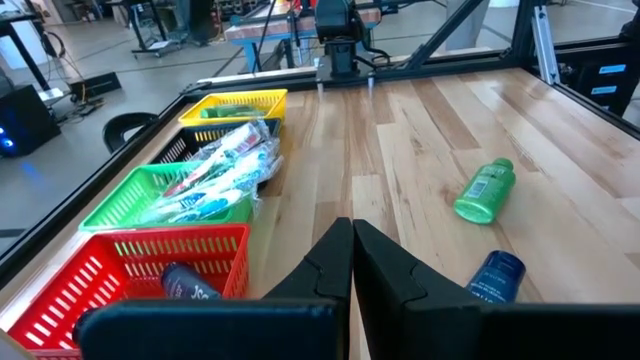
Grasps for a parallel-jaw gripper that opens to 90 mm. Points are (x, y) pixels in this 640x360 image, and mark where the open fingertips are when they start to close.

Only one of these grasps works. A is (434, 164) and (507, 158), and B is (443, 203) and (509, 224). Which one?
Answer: B

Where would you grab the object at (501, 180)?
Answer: [[461, 184], [519, 202]]

